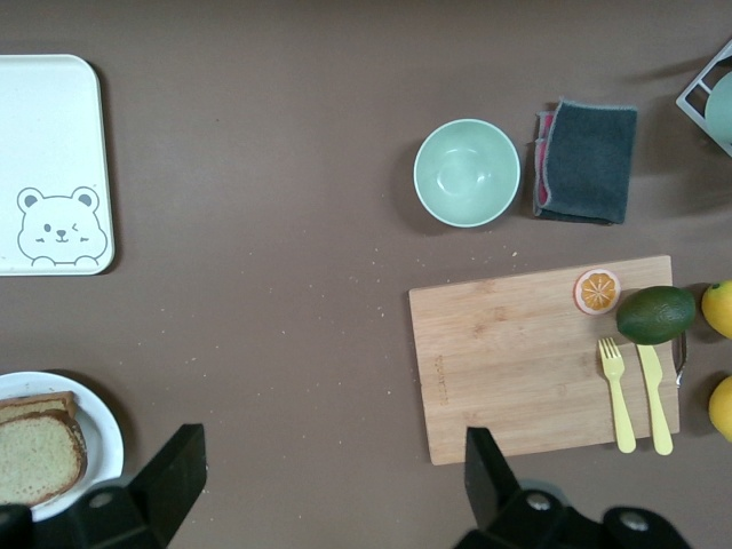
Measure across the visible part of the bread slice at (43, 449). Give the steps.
True span ≈ 11.3 cm
Endpoints: (43, 412), (43, 501)
Span in pixels = 501 - 412 = 89 px
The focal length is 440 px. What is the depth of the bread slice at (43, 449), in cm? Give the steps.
Distance from the camera = focal length * true span / span in pixels = 440 * 11.3 / 89 = 55.9 cm
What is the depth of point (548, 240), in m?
0.564
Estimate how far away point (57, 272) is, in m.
0.574
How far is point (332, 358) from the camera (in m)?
0.588
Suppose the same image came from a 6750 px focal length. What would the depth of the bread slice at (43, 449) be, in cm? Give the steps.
Distance from the camera = focal length * true span / span in pixels = 6750 * 11.3 / 89 = 857.0 cm
